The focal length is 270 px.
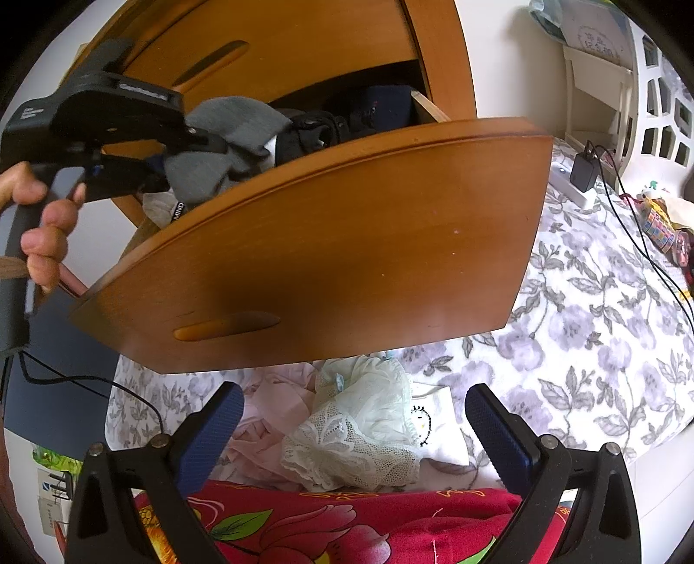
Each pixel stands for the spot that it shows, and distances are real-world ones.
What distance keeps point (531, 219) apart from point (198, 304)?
0.578ft

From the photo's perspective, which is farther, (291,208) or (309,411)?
(309,411)

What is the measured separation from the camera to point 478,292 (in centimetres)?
13.3

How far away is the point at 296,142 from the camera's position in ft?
0.746

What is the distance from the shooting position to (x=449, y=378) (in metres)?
0.281

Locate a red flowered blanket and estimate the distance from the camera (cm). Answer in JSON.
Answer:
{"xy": [347, 529], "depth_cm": 9.5}

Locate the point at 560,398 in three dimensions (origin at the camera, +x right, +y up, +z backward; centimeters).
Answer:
(23.5, -10.5, -21.8)

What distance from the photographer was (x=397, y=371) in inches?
10.31

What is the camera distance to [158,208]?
25.7cm

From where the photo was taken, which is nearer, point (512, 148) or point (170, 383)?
point (512, 148)

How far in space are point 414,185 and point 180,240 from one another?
0.097 m

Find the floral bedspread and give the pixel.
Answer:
[585,339]

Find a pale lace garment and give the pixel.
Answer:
(360, 430)

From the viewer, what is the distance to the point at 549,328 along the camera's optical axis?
0.263 m

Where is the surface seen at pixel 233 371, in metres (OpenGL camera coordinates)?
(-0.186, -0.104, -0.379)

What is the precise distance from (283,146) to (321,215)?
19.9 centimetres

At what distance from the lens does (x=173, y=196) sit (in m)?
0.276

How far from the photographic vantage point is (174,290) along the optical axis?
4.92 inches

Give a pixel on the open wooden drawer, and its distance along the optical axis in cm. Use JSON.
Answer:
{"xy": [329, 243], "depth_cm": 10.4}

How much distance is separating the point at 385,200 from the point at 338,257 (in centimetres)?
3.4

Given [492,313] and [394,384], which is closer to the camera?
[492,313]
